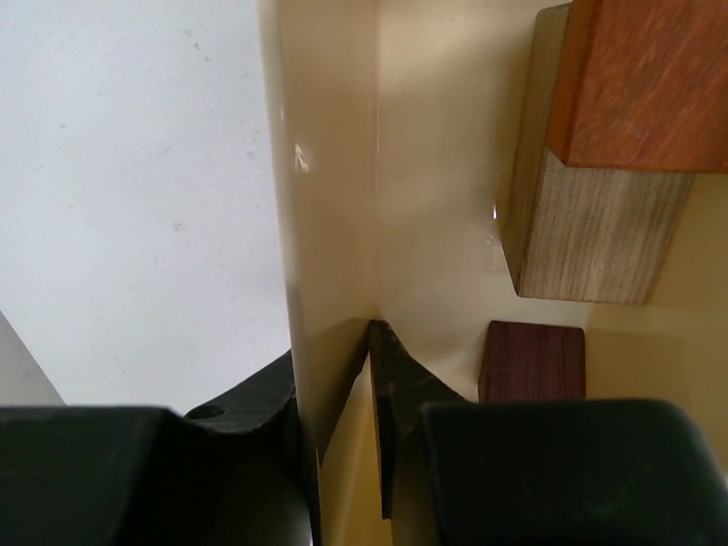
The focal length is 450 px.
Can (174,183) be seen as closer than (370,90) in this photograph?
No

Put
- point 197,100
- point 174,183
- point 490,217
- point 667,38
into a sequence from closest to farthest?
1. point 667,38
2. point 490,217
3. point 197,100
4. point 174,183

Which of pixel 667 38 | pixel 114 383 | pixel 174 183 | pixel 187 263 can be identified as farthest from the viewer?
pixel 114 383

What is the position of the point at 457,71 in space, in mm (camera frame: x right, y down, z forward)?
(26, -59, 126)

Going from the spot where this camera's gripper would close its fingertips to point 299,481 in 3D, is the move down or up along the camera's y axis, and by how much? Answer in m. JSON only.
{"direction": "down", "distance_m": 0.023}

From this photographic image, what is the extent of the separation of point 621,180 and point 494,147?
43 mm

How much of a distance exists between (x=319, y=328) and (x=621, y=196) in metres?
0.074

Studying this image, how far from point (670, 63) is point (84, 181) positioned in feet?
0.808

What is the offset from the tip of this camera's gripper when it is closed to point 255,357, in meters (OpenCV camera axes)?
(-0.050, 0.023, 0.074)

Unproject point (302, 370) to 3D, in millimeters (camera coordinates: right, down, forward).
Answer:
(-14, 19, 94)

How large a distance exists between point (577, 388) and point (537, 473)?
12.5cm

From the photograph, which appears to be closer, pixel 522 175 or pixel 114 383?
pixel 522 175

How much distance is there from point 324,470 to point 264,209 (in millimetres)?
106

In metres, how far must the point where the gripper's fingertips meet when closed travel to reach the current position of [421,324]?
0.032

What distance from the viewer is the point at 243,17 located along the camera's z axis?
14.4 centimetres

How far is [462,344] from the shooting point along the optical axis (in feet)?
0.544

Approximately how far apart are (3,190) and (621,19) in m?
0.326

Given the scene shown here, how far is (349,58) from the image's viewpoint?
0.108 m

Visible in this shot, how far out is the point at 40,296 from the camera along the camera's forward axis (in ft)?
1.010

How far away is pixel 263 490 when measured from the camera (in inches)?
2.41

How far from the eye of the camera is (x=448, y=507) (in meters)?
0.030

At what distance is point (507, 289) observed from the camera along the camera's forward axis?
0.151 m

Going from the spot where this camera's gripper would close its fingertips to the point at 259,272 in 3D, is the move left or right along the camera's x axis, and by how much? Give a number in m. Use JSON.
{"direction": "left", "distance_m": 0.041}

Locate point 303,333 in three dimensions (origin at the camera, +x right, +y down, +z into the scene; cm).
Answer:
(-1.3, 1.1, 9.1)

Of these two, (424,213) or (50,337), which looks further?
(50,337)

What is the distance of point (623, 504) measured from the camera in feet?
0.095

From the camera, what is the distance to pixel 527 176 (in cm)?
11.3
